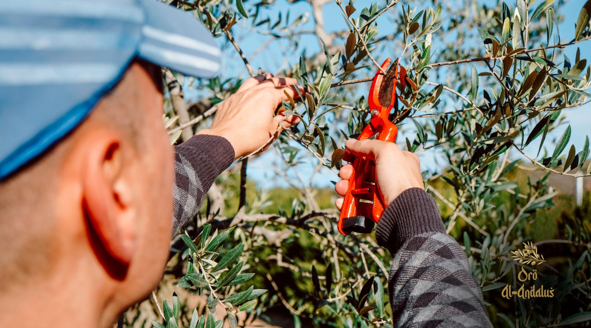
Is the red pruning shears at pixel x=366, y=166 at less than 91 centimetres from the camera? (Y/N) Y
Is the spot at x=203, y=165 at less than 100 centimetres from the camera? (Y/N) Y
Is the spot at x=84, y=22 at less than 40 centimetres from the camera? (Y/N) Y
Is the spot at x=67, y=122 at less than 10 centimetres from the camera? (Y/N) N
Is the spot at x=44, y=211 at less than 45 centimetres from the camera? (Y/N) Y
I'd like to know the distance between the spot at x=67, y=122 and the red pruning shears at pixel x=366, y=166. 34 centimetres
